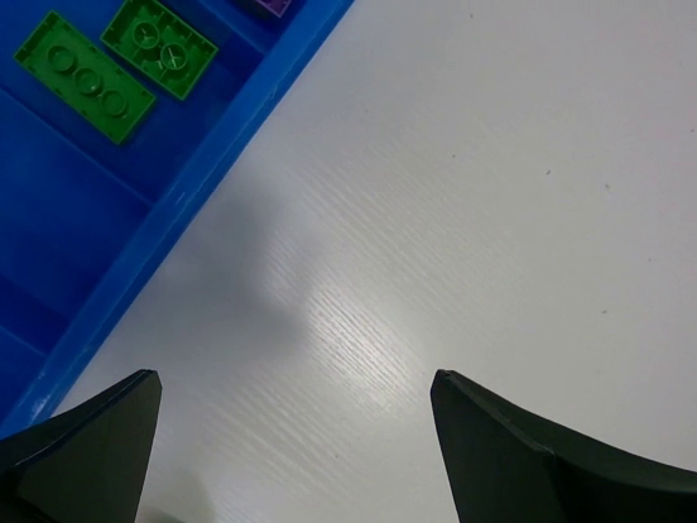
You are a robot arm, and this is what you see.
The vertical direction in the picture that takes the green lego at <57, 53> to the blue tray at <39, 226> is down.
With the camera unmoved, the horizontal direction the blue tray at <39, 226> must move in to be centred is right.
